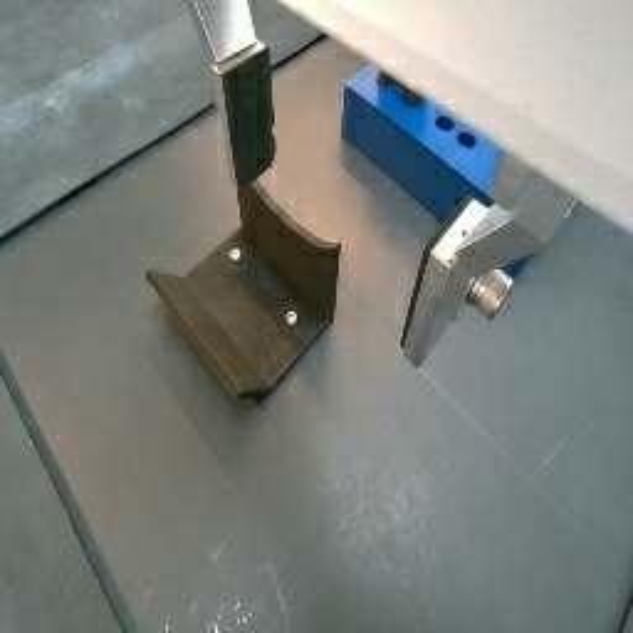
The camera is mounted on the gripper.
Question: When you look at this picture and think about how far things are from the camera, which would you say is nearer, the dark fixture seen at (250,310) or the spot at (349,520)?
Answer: From the camera's viewpoint, the closer of the dark fixture seen at (250,310) and the spot at (349,520) is the spot at (349,520).

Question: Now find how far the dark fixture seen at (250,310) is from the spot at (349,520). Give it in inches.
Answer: The dark fixture seen at (250,310) lies at a distance from the spot at (349,520) of about 6.1 in.

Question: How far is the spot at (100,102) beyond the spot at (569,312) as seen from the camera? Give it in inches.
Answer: The depth offset of the spot at (100,102) relative to the spot at (569,312) is 2.5 in.

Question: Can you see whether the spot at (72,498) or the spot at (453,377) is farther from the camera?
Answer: From the camera's viewpoint, the farther of the spot at (72,498) and the spot at (453,377) is the spot at (453,377).

